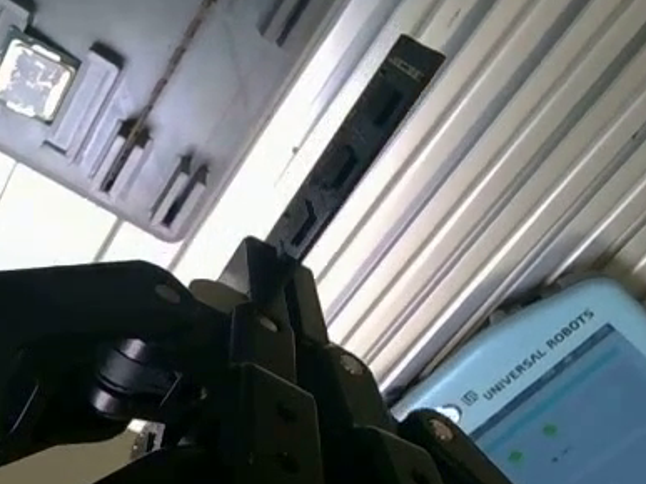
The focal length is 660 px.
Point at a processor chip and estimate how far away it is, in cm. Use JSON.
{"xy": [30, 79], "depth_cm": 32.0}
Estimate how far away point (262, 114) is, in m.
0.341
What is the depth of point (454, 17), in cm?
32.7
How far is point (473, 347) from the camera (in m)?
0.389
